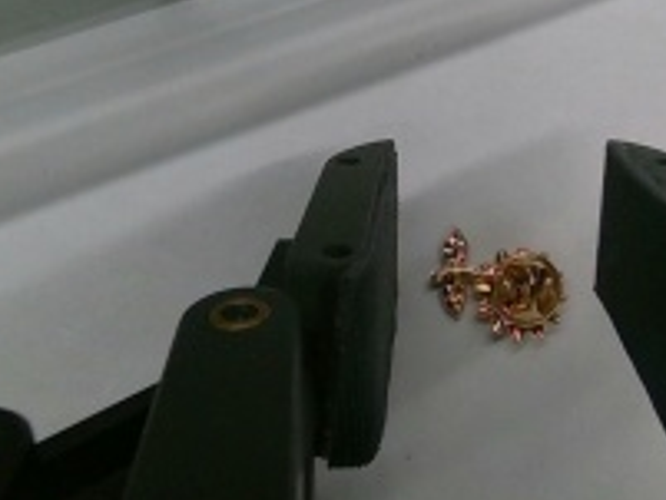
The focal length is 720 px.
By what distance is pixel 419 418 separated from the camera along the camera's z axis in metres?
0.111

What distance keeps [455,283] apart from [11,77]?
0.242 feet

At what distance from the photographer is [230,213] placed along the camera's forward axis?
11.4 centimetres

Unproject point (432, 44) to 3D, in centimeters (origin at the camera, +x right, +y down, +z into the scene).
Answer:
(1.7, -3.6, 12.1)

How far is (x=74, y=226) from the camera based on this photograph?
112mm

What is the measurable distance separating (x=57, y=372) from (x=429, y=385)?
53mm

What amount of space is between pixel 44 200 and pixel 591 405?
3.50 inches

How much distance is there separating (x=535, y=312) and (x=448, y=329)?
0.014 metres

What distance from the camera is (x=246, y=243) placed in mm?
113

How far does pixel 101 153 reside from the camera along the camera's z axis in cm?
11.4

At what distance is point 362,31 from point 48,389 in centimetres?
7.2

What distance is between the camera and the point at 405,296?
11.3 cm

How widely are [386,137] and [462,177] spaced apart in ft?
0.047

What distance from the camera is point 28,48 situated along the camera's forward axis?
4.52 inches

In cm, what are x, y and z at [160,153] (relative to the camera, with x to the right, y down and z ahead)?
(-2.6, -1.5, 11.5)

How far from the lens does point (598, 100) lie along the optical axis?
122mm

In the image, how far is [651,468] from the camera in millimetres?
112

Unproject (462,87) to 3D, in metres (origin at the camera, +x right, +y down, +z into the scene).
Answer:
(0.022, -0.028, 0.120)
